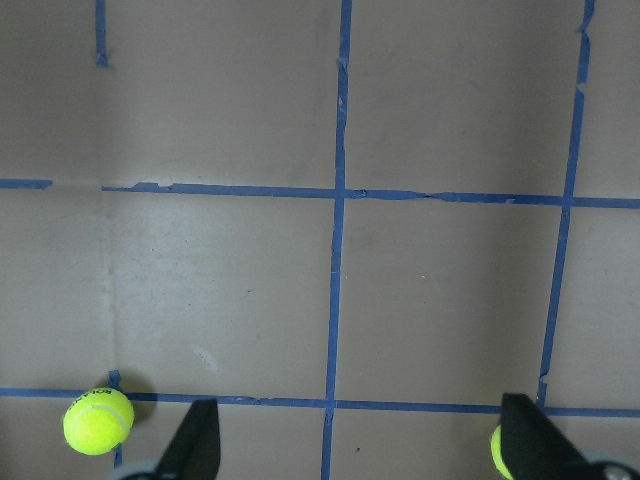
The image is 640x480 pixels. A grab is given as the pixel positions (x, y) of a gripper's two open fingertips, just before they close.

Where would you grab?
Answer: [[69, 392], [134, 441]]

